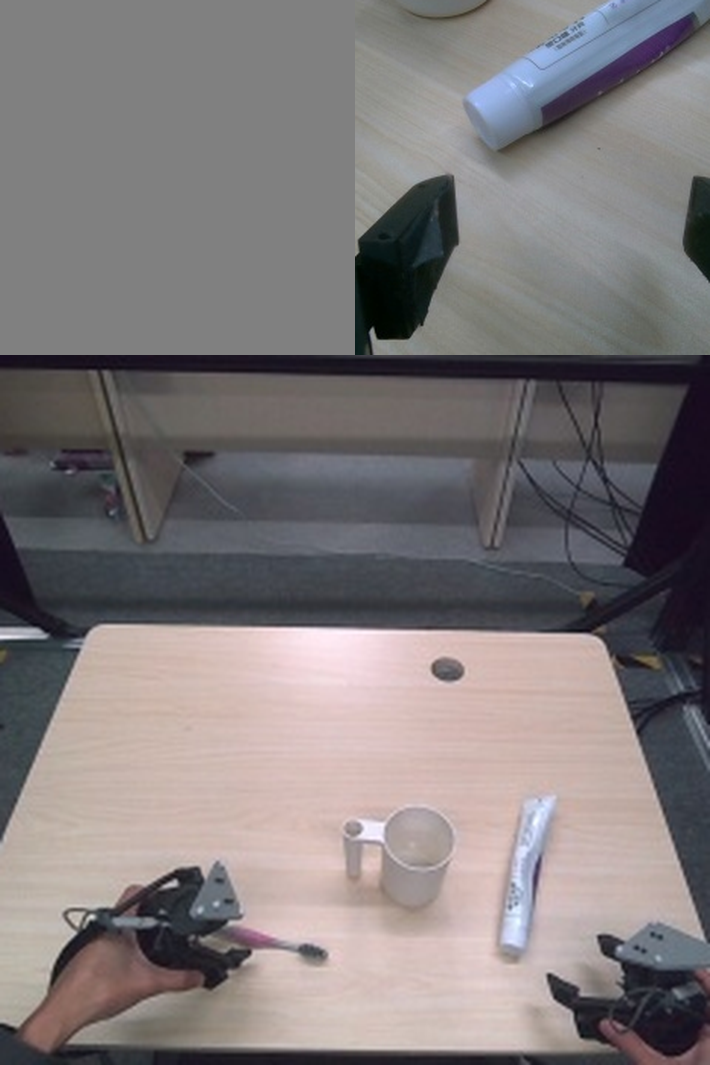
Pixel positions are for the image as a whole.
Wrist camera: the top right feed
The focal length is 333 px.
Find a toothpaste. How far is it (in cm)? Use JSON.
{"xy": [599, 58], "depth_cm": 15.0}
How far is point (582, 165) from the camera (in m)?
0.150
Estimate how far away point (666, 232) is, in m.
0.133
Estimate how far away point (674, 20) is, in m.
0.165
